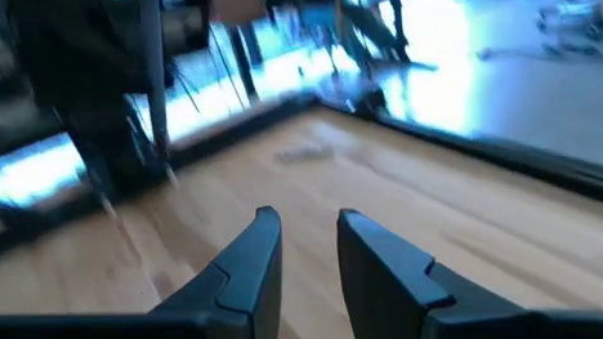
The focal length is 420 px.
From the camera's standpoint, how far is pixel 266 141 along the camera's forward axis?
2.390ft

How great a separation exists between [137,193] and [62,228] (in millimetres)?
119

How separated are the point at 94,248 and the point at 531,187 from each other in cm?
54.4

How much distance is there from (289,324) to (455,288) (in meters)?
0.339

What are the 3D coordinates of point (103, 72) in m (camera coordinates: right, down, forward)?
(-0.099, -0.049, 0.201)

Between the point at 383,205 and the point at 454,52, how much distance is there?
11.196ft

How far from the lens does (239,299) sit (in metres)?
0.061

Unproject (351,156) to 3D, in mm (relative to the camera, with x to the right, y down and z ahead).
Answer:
(72, -19, 619)

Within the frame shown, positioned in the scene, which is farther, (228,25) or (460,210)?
(228,25)

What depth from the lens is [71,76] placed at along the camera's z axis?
0.209 metres

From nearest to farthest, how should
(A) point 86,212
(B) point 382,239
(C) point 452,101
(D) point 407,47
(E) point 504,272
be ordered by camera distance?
(B) point 382,239, (E) point 504,272, (A) point 86,212, (C) point 452,101, (D) point 407,47

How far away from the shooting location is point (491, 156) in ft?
1.744

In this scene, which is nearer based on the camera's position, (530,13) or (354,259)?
(354,259)

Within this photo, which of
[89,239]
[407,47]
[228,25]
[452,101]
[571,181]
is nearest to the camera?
[571,181]

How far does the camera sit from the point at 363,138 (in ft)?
2.160

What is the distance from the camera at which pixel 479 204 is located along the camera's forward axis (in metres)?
0.472

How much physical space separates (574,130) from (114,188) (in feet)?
7.464

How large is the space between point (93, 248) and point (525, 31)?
3.846 metres

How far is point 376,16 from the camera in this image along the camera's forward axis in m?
3.263

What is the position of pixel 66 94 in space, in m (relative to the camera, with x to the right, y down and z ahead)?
(-0.127, -0.040, 0.215)

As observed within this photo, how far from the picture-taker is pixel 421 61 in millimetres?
3472

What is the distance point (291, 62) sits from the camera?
3.710 m

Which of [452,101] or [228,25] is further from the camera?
[452,101]
